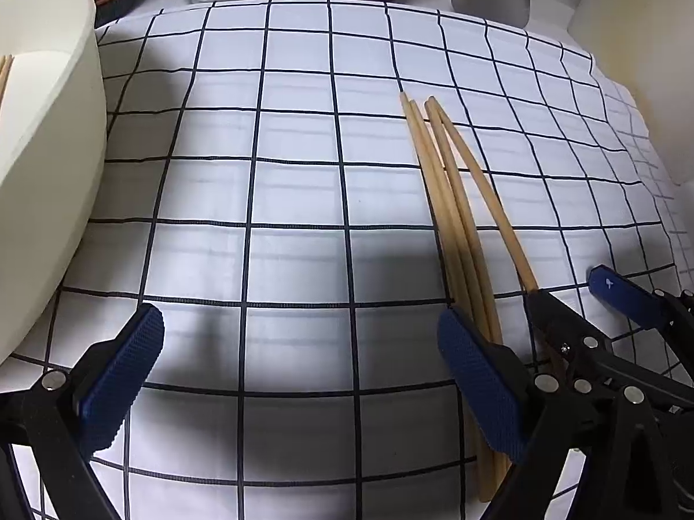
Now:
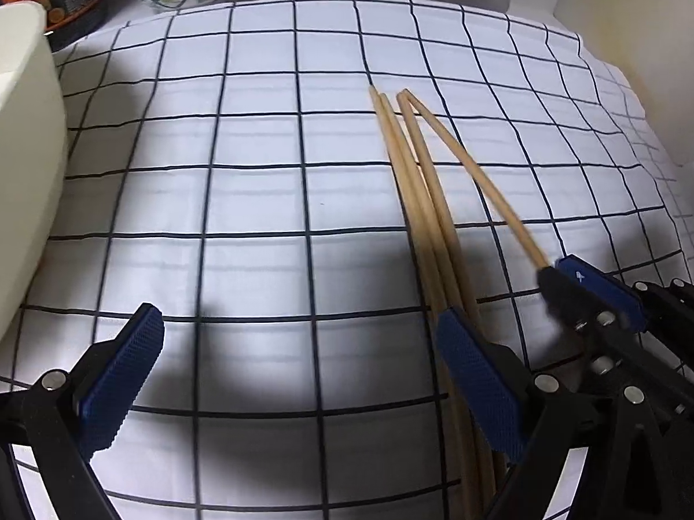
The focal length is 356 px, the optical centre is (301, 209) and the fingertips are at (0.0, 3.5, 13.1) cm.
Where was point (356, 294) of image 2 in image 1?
[388, 285]
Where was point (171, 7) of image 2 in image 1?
out of view
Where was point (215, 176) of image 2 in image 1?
[257, 168]
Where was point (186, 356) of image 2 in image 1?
[230, 339]
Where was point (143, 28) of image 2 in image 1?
[178, 17]
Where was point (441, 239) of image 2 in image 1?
[465, 239]
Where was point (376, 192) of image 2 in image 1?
[407, 193]
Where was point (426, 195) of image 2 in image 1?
[451, 198]
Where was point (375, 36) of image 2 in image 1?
[405, 44]
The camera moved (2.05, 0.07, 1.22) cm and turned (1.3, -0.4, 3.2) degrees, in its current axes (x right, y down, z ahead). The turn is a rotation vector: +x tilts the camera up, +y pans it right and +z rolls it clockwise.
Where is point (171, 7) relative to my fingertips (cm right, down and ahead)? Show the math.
In image 1: out of view, so can't triangulate
Depth ≈ 24.5 cm
Right of the camera ≈ -10.7 cm
Down from the camera ≈ -16.6 cm
Offset = (right, down, depth) - fingertips = (-10.7, -16.6, 24.5) - (0.0, 3.5, 13.1) = (-10.7, -20.1, 11.4) cm
Would closing now pinch that exact spot? no
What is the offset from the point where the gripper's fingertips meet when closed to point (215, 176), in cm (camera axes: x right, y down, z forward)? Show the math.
In image 1: (257, 168)
Lens distortion: small
Without the rotation = (257, 168) rotated by (-1.3, 0.4, -3.2) degrees = (258, 179)
Shift in x = 258 - 215 = 43 px
Pixels from centre = 258 - 301 = -43 px
Depth = (focal length · move right - pixels from centre · move ahead) / shift = (356 · 2.05 - (-43) · 1.22) / 43 = (729.8 - (-52.46)) / 43 = 782.26 / 43 = 18.2 cm
Right of the camera ≈ -4.5 cm
Down from the camera ≈ -1.8 cm
Offset = (right, down, depth) - fingertips = (-4.5, -1.8, 18.2) - (0.0, 3.5, 13.1) = (-4.5, -5.3, 5.1) cm
Would closing now pinch that exact spot? no
